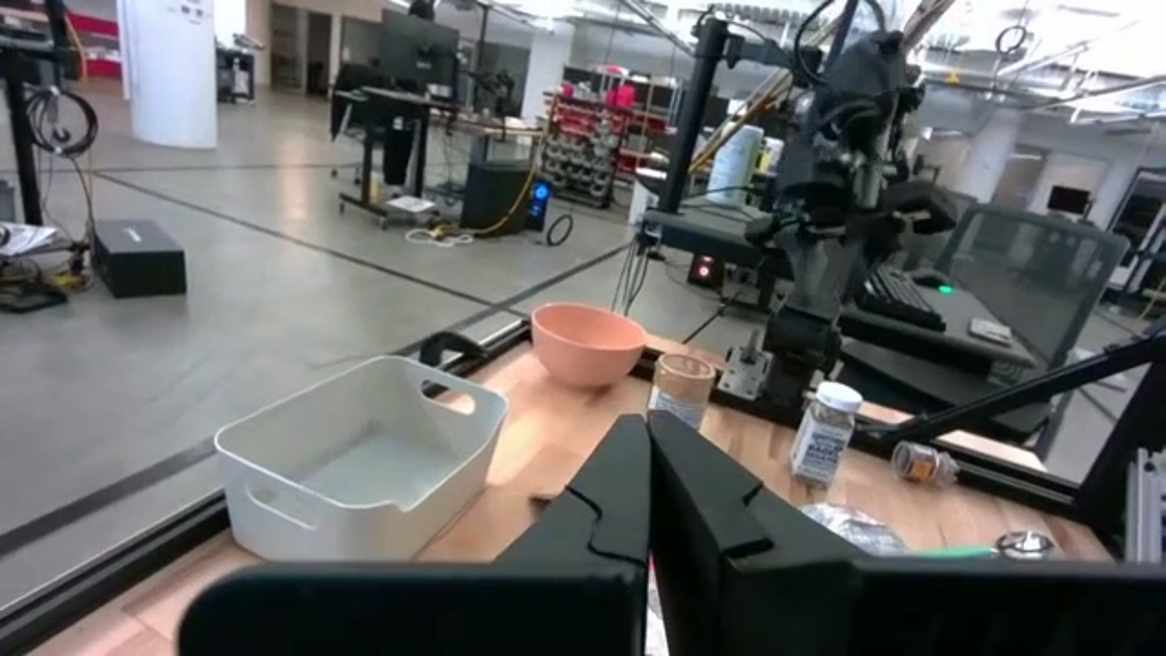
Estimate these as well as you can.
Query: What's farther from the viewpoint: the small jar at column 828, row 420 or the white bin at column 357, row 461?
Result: The small jar
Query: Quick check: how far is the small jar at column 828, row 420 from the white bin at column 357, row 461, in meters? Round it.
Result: 0.46 meters
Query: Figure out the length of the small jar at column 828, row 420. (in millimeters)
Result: 117 millimeters
